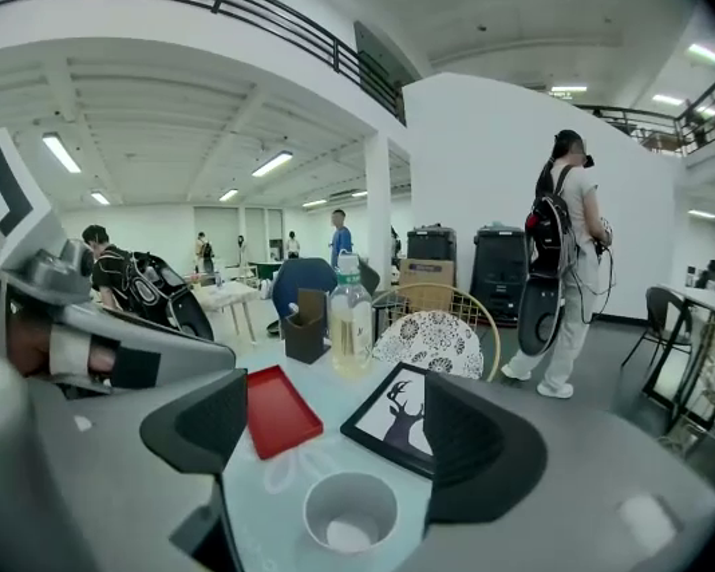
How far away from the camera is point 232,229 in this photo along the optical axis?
15.818 ft

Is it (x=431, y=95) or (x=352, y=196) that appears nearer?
(x=431, y=95)

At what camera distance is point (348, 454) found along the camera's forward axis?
0.233 metres

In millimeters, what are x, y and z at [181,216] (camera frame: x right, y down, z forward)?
(-4608, -1810, 4024)

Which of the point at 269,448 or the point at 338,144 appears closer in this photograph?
the point at 269,448

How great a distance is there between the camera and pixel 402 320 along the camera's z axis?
0.865 meters

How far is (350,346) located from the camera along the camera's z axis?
377 millimetres

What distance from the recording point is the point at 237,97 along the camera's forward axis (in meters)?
1.421

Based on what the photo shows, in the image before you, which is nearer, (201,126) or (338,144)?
(201,126)

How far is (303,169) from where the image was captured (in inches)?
147.75

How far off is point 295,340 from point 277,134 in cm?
320.3

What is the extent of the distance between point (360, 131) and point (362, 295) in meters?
2.709

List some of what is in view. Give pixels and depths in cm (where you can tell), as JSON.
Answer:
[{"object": "white paper cup", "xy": [350, 516]}, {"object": "red tray", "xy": [280, 411], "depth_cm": 29.7}]

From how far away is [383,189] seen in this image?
2393mm

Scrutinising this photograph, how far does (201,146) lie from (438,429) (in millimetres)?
3856

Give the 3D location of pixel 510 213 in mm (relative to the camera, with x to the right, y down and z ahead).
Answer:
(1943, -878, 2161)

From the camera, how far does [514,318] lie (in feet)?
6.317

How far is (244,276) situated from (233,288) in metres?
2.747
